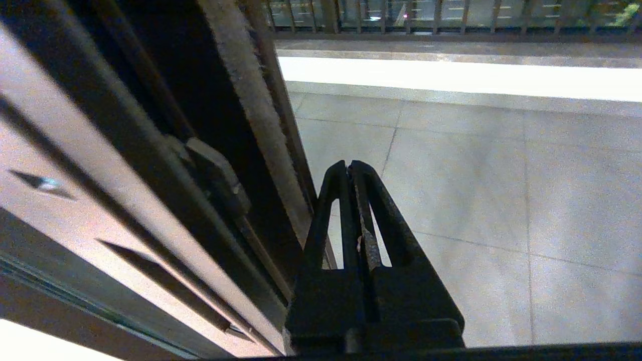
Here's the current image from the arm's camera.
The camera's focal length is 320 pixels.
The segment joining the surface at (434, 250) and the surface at (297, 57) has a length of 1.15 m.
The distance from the camera to the surface at (535, 26) is 1.39 m.
In camera coordinates, the surface at (554, 60) has a depth of 1.34 m.
Looking at the surface at (413, 221) and the surface at (297, 57), the one further back is the surface at (297, 57).
The surface at (510, 25) sits 1.41 m from the camera.
